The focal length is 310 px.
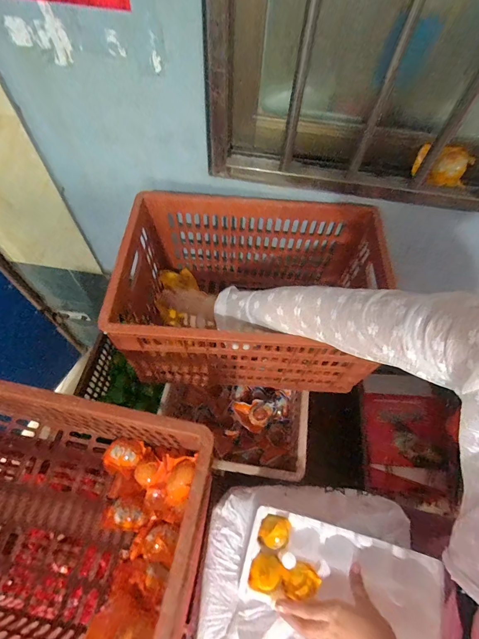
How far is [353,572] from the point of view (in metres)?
0.470

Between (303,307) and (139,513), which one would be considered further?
(139,513)

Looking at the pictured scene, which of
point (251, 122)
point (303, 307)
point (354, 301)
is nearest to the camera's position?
point (354, 301)

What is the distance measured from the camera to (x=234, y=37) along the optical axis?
0.471m

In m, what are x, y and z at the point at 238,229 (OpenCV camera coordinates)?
(-0.001, -0.198, 0.694)

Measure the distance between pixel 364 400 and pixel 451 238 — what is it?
25.05 inches

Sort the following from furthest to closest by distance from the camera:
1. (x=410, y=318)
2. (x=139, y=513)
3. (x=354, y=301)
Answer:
(x=139, y=513), (x=354, y=301), (x=410, y=318)

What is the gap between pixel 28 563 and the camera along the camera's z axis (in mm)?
513

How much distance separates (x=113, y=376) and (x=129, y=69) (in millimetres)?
822

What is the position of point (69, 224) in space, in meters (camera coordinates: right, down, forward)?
(-0.424, -0.236, 0.784)

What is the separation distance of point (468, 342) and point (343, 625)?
436 millimetres

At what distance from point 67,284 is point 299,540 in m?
0.961

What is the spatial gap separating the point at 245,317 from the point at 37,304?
954mm

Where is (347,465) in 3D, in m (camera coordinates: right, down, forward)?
(0.379, 0.514, 1.103)

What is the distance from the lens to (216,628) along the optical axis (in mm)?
482

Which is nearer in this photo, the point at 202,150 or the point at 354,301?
the point at 354,301

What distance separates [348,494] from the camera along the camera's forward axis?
585mm

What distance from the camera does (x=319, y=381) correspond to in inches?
25.85

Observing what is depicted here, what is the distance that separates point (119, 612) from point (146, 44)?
803 mm

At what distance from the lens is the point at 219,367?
0.616m

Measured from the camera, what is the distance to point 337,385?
25.98 inches

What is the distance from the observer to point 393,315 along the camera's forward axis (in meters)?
0.313

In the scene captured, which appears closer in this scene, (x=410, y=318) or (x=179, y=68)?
(x=410, y=318)
